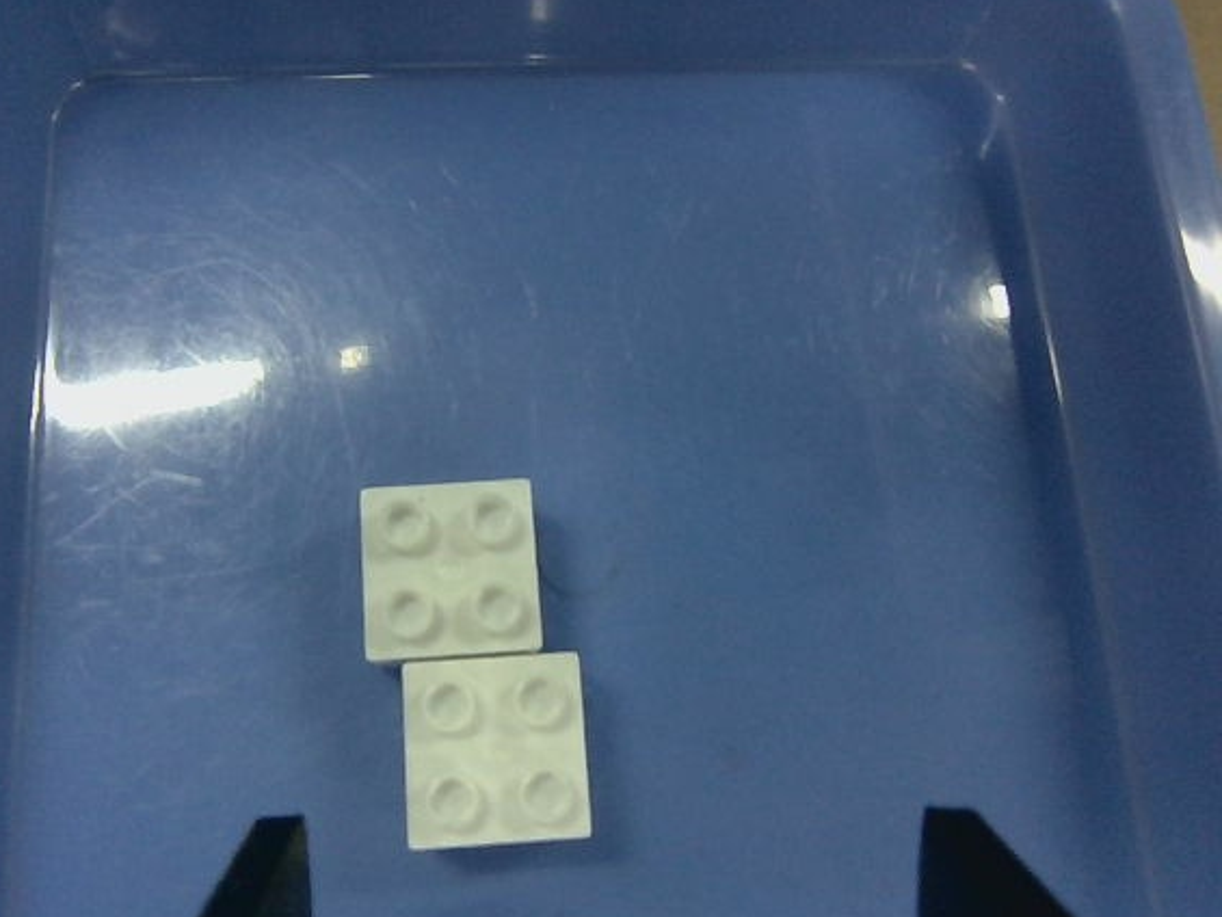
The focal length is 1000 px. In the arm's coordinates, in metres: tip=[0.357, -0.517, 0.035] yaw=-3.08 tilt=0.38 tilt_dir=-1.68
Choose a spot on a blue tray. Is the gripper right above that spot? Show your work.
Blue tray: at (812, 262)
Going straight down, the gripper lands at: (588, 829)
Gap right in the image ≈ 0.053 m
Gap up in the image ≈ 0.118 m
Image right, in the arm's axes = (cos(yaw), sin(yaw)) = (cos(-3.08), sin(-3.08)) = (-0.998, -0.062)
Image up, in the arm's axes = (-sin(yaw), cos(yaw)) = (0.062, -0.998)
Move = gap right × image right + gap up × image up = 0.053 × (-0.998, -0.062) + 0.118 × (0.062, -0.998) = (-0.046, -0.121) m
Target = tip + move = (0.357, -0.517) + (-0.046, -0.121) = (0.311, -0.638) m
Distance to move = √((-0.046)² + (-0.121)²) = 0.129 m
Lined up (within 0.02 m)? 0.129 ≥ 0.02, so no
